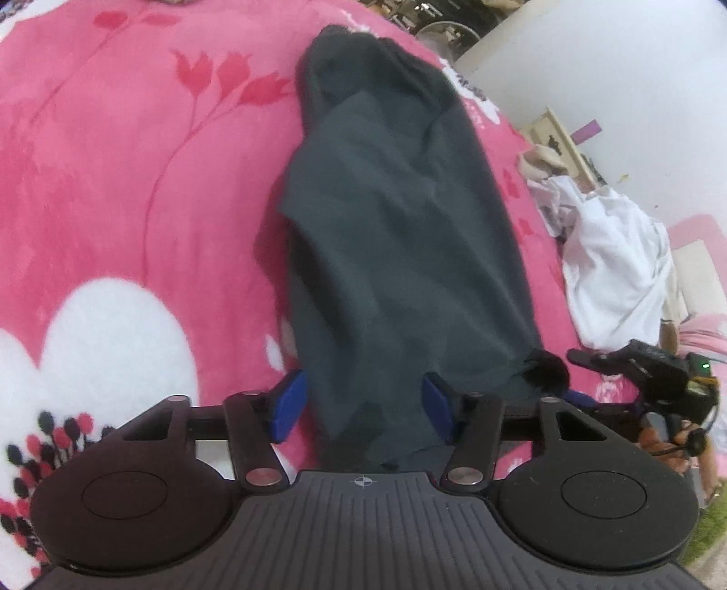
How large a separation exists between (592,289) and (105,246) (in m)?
0.663

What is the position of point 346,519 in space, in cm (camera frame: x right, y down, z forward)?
(-0.3, 3.8, 5.0)

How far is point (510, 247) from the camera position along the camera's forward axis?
1.147 feet

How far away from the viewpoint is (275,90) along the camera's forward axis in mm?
270

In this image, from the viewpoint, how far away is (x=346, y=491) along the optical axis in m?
0.057

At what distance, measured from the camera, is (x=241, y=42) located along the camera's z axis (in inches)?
10.75

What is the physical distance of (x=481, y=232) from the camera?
332 mm

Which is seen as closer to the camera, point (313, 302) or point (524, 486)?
point (524, 486)

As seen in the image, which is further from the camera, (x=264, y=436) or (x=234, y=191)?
(x=234, y=191)

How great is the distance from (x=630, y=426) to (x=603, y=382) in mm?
296

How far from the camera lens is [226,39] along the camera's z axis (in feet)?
0.853

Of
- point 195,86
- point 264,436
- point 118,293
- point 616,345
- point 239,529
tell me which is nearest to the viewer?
point 239,529

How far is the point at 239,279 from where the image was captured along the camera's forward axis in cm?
19.0

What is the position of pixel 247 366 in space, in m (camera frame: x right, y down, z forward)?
(-0.063, 0.036, 0.175)

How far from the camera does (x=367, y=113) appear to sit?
10.50 inches

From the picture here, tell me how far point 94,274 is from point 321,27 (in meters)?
0.468

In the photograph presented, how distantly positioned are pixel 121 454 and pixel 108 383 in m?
0.098
